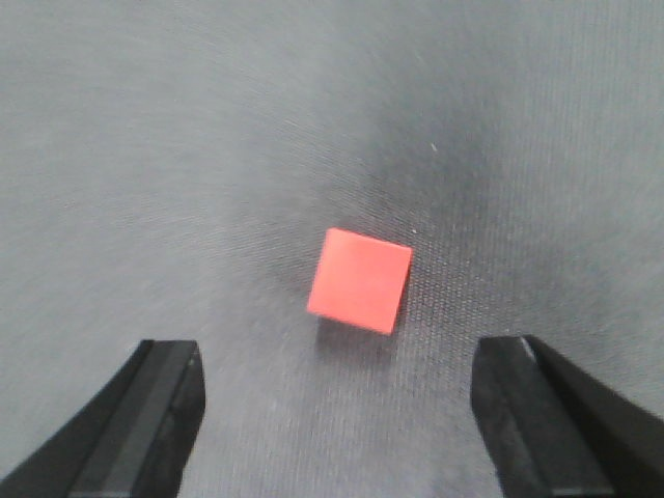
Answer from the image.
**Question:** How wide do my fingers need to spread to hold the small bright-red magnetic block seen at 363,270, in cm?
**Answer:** About 3.5 cm.

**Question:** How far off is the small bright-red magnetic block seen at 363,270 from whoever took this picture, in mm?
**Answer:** About 206 mm.

